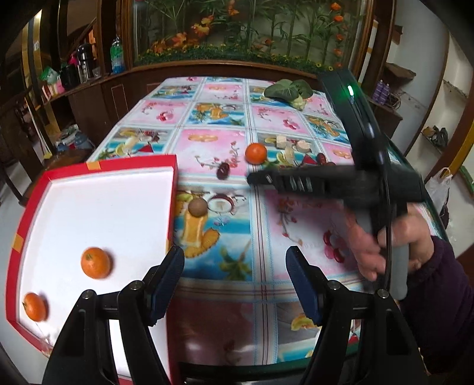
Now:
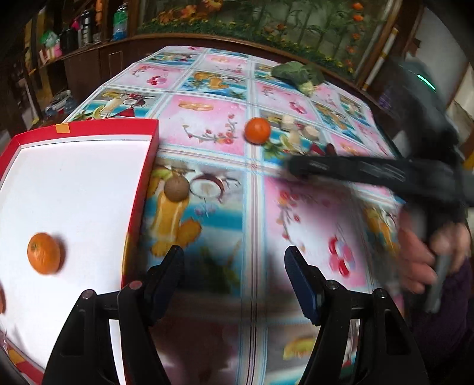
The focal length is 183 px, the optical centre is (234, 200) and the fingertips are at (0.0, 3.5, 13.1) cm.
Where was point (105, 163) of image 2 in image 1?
[137, 192]
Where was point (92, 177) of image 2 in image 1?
[128, 204]
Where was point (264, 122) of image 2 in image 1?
[260, 146]
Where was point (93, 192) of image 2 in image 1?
[131, 215]
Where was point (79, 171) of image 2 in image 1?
[115, 200]
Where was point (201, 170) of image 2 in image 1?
[215, 192]
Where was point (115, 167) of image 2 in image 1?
[146, 195]
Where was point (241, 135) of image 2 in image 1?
[243, 159]
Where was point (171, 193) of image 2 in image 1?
[194, 211]
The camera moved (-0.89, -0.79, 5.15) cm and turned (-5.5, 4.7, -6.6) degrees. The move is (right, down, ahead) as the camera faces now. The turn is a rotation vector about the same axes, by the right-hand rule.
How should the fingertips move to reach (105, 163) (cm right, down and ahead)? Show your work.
In image 1: (137, 192)
Lens distortion: too large to triangulate
Depth by eye ≈ 14.8 cm
Right of the camera ≈ -13.1 cm
Down from the camera ≈ -3.7 cm
From the fingertips = (right, down, depth) − fingertips = (-13.1, -3.7, 14.8) − (0.0, 3.5, 13.1) = (-13.1, -7.2, 1.7) cm
Between the fingers? no
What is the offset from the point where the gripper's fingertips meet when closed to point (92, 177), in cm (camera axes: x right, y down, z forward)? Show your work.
In image 1: (128, 204)
Lens distortion: too large to triangulate
Depth by eye ≈ 13.6 cm
Right of the camera ≈ -13.7 cm
Down from the camera ≈ -2.2 cm
From the fingertips = (right, down, depth) − fingertips = (-13.7, -2.2, 13.6) − (0.0, 3.5, 13.1) = (-13.7, -5.7, 0.5) cm
Between the fingers? no
